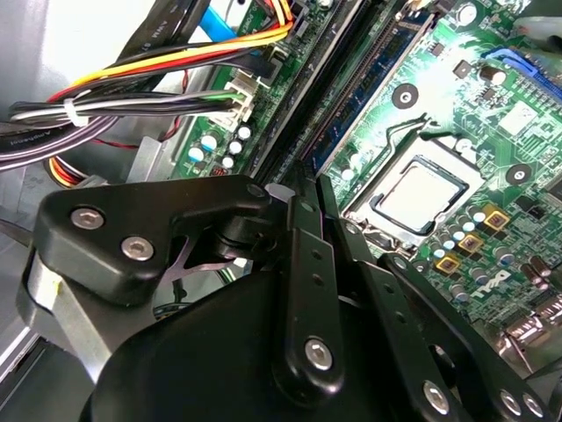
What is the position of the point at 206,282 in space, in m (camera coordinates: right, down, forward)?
(-0.051, 0.052, 0.245)

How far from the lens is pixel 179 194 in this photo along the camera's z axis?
97mm

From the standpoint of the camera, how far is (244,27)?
0.488 ft

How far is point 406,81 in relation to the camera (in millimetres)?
157

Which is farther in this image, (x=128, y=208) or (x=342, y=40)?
(x=342, y=40)

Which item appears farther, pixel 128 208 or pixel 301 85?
pixel 301 85

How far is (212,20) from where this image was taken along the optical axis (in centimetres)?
11.5

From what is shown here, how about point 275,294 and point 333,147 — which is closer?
point 275,294

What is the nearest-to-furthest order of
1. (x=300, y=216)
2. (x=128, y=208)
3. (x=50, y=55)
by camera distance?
(x=128, y=208) → (x=300, y=216) → (x=50, y=55)

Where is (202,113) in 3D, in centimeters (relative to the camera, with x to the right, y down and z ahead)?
(-3.0, -3.6, 13.3)

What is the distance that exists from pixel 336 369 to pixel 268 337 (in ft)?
0.052

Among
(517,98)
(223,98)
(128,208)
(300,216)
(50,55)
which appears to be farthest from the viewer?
(50,55)

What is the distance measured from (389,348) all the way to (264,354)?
2.8cm

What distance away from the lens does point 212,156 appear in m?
0.179

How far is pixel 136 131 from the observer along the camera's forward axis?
0.194m

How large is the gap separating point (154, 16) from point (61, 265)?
0.074m

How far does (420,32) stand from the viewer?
5.37 inches

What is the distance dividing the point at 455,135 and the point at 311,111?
7.2 centimetres

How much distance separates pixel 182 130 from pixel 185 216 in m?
0.106

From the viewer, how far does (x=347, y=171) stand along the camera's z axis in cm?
18.1

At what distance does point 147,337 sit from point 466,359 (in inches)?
3.25

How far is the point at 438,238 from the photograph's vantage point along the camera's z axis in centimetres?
19.6

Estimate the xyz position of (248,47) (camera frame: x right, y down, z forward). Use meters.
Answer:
(-0.011, -0.055, 0.119)
